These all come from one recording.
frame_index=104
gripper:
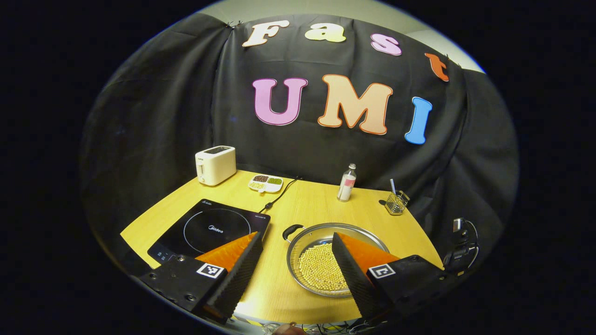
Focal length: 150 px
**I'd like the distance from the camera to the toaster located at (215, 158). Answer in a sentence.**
The depth at the toaster located at (215, 158) is 59.8 centimeters.

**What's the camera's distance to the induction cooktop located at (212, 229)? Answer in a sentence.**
The distance between the lens and the induction cooktop located at (212, 229) is 32.9 centimeters.

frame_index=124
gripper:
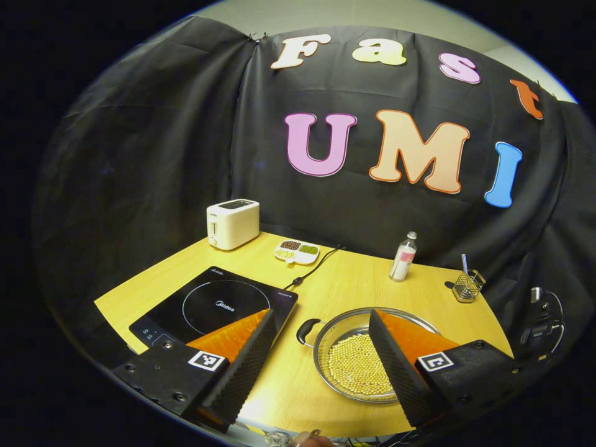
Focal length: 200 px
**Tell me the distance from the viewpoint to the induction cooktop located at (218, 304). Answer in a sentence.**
From the lens, the induction cooktop located at (218, 304) is about 37.1 centimeters away.

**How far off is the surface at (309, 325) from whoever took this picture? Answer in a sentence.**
Along the camera's viewing axis, the surface at (309, 325) is 33.8 centimeters out.

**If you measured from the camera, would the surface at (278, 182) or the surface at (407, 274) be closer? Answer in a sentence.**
Weighing the surface at (278, 182) against the surface at (407, 274) for camera distance, the nearer is the surface at (407, 274).

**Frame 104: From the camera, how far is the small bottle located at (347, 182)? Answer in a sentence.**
The small bottle located at (347, 182) has a depth from the camera of 61.9 centimeters.

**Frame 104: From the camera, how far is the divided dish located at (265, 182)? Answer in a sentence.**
From the lens, the divided dish located at (265, 182) is about 70.4 centimeters away.

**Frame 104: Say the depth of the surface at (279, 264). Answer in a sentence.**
The z-distance from the camera to the surface at (279, 264) is 32.1 centimeters.

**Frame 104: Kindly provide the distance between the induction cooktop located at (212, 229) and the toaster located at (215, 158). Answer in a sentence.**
In the real scene, the induction cooktop located at (212, 229) and the toaster located at (215, 158) are separated by 38.8 centimeters, point to point.

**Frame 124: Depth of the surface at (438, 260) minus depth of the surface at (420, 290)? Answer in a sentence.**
The extra depth of the surface at (438, 260) over the surface at (420, 290) is 15.2 centimeters.

